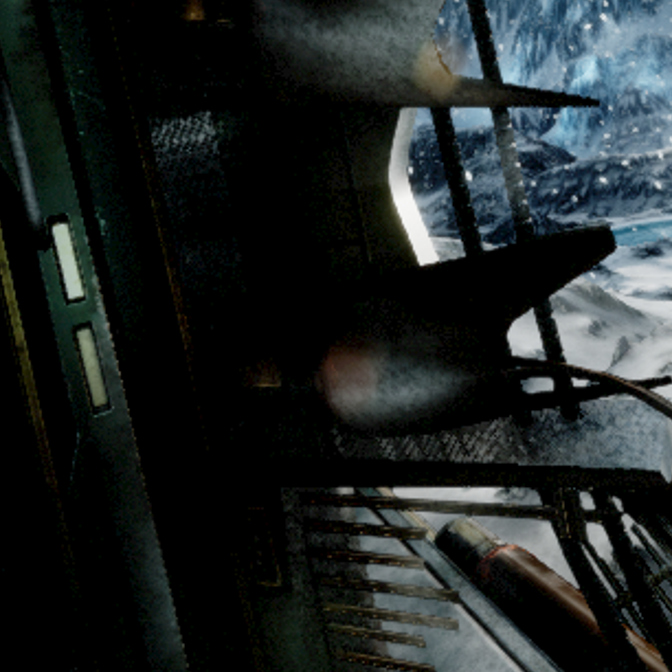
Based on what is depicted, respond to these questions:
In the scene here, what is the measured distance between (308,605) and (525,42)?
41.4m

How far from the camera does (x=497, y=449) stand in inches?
58.0

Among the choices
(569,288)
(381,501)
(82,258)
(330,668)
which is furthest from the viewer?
(569,288)

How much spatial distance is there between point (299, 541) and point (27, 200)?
3.26ft

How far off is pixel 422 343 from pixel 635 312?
20.2 ft

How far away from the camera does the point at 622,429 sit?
56.0 inches

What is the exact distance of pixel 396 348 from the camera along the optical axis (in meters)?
1.47

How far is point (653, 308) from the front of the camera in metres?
7.71

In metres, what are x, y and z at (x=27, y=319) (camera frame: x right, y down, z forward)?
(-0.63, -0.05, 1.53)

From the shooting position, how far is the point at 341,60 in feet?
4.34

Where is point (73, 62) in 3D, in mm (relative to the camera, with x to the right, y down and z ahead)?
(-600, -630, 1583)

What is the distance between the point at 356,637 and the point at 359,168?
1.23 m

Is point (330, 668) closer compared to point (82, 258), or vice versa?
point (82, 258)

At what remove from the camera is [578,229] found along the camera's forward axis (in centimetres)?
148

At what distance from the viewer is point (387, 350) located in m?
1.47

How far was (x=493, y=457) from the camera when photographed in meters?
1.44

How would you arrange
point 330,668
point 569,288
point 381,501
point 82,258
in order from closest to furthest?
point 82,258, point 381,501, point 330,668, point 569,288

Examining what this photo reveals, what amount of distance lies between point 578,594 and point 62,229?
6.19ft

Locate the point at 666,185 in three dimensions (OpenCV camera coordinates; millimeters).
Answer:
(7254, -3259, 14474)

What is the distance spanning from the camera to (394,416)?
1525mm

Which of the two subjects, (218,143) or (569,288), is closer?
(218,143)

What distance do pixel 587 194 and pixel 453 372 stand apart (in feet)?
51.5
